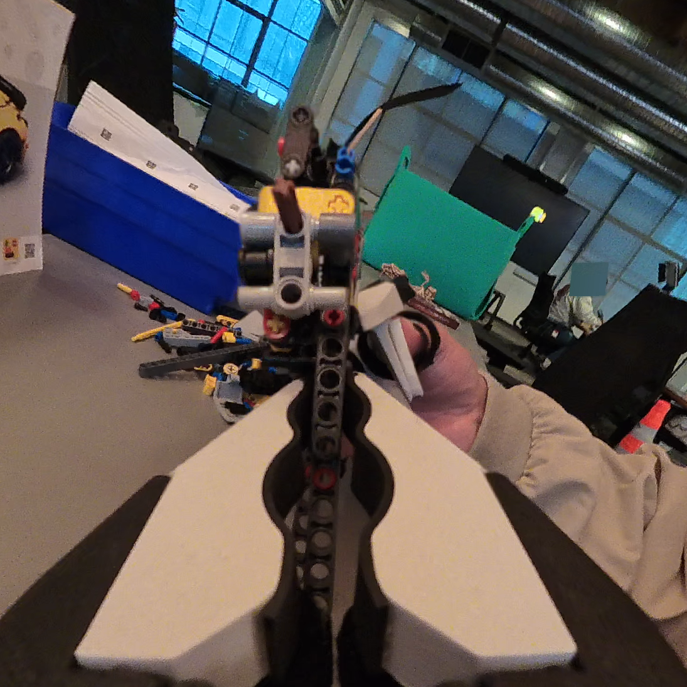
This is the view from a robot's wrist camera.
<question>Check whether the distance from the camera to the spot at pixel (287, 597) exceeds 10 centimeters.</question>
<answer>no</answer>
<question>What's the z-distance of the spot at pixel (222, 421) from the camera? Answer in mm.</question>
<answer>Estimated at 368 millimeters.</answer>
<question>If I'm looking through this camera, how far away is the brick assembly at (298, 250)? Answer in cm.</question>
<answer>About 11.9 centimeters from the camera.</answer>
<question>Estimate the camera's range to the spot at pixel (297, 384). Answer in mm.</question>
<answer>The spot at pixel (297, 384) sits about 123 millimeters away.</answer>
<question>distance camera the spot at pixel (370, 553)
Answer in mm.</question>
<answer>Roughly 74 millimeters.</answer>
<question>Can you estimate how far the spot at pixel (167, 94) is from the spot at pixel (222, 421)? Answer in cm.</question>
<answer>Somewhere around 150.3 centimeters.</answer>
